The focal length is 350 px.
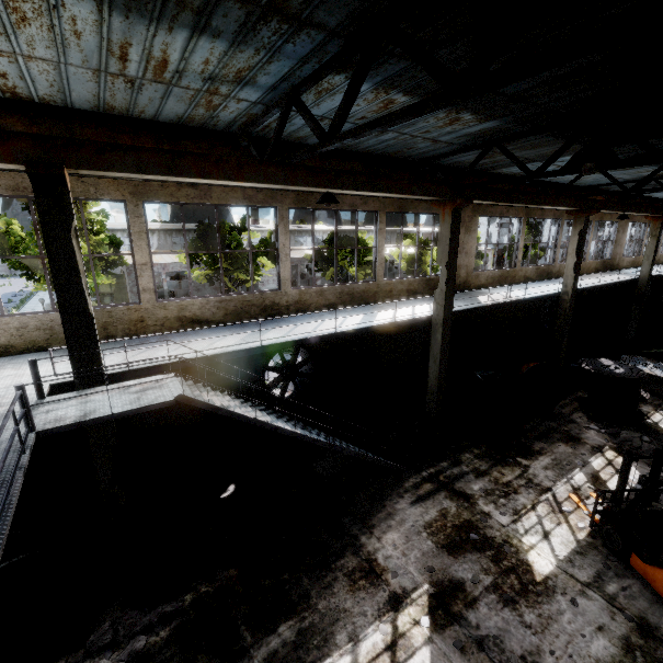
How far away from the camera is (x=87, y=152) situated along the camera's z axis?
5.79 m

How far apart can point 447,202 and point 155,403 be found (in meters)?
9.75

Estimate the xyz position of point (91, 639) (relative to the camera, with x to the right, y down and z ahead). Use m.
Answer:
(-4.08, 5.25, 6.01)

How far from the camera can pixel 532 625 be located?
625 cm

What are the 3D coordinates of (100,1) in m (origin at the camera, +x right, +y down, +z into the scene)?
(-2.92, -4.17, 4.46)

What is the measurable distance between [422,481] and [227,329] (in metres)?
7.16

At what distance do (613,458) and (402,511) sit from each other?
7.28 metres

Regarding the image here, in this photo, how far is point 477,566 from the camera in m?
7.38

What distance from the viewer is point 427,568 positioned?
24.0 ft

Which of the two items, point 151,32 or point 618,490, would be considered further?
point 618,490

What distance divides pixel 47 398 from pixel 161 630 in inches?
180

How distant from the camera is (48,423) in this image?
17.3ft

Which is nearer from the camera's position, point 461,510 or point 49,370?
point 49,370

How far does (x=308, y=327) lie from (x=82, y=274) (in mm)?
5824

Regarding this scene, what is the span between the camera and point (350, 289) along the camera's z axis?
1312 cm

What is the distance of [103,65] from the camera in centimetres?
603

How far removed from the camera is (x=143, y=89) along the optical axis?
275 inches

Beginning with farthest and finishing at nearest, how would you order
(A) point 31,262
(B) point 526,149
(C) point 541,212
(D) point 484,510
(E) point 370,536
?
(A) point 31,262 → (C) point 541,212 → (B) point 526,149 → (D) point 484,510 → (E) point 370,536

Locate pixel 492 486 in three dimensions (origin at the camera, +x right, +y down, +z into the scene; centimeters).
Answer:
(450, 430, 972)

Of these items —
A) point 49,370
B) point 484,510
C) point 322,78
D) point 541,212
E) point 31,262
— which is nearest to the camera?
point 322,78

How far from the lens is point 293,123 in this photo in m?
9.08

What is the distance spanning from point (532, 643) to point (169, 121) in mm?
13267
